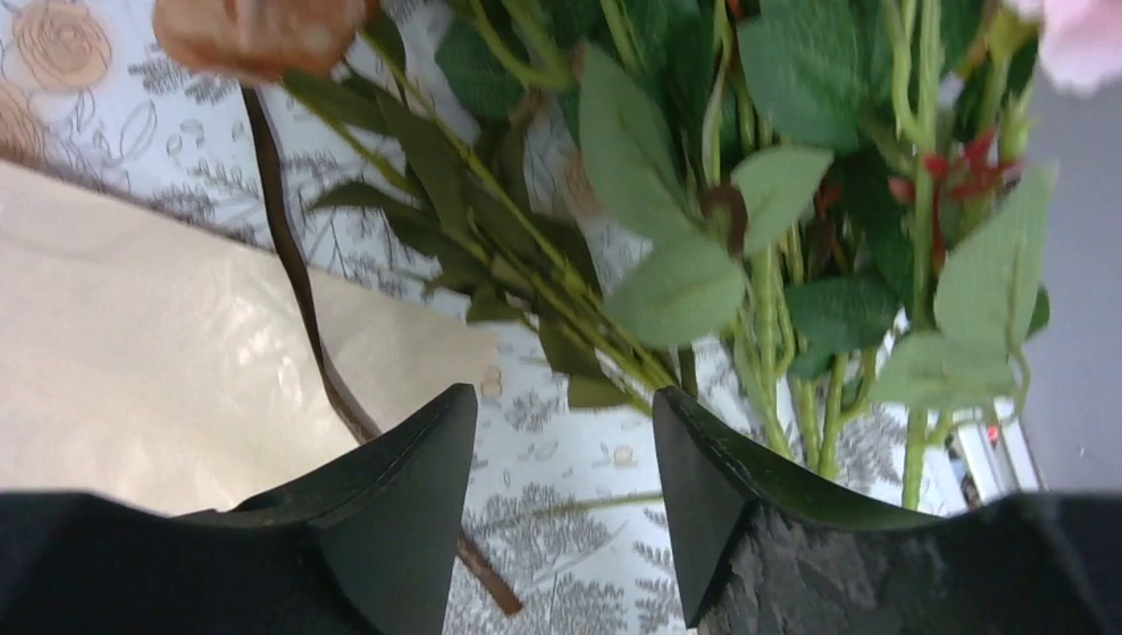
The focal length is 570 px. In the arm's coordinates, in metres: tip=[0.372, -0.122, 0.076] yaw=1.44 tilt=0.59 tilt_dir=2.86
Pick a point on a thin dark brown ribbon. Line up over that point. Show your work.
Thin dark brown ribbon: pixel (360, 422)
Spot straight below the gripper: (549, 332)
Offset right in the image ≈ -0.073 m
Offset up in the image ≈ -0.040 m
Image right, in the arm's axes = (cos(yaw), sin(yaw)) = (cos(1.44), sin(1.44)) = (0.130, 0.991)
Image up, in the arm's axes = (-sin(yaw), cos(yaw)) = (-0.991, 0.130)
Move = offset right × image right + offset up × image up = -0.073 × (0.130, 0.991) + (-0.040) × (-0.991, 0.130) = (0.030, -0.078) m
New position = tip + move = (0.372, -0.122) + (0.030, -0.078) = (0.402, -0.200) m
Distance to move = √(0.030² + (-0.078)²) = 0.084 m
Already lined up (within 0.02 m)? 0.084 ≥ 0.02, so no
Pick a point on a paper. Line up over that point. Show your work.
Paper: pixel (166, 409)
Spot straight below the gripper: (549, 332)
Offset right in the image ≈ -0.145 m
Offset up in the image ≈ -0.031 m
Image right, in the arm's axes = (cos(yaw), sin(yaw)) = (cos(1.44), sin(1.44)) = (0.130, 0.991)
Image up, in the arm's axes = (-sin(yaw), cos(yaw)) = (-0.991, 0.130)
Move = offset right × image right + offset up × image up = -0.145 × (0.130, 0.991) + (-0.031) × (-0.991, 0.130) = (0.012, -0.148) m
New position = tip + move = (0.372, -0.122) + (0.012, -0.148) = (0.384, -0.270) m
Distance to move = √(0.012² + (-0.148)²) = 0.148 m
Already lined up (within 0.02 m)? 0.148 ≥ 0.02, so no
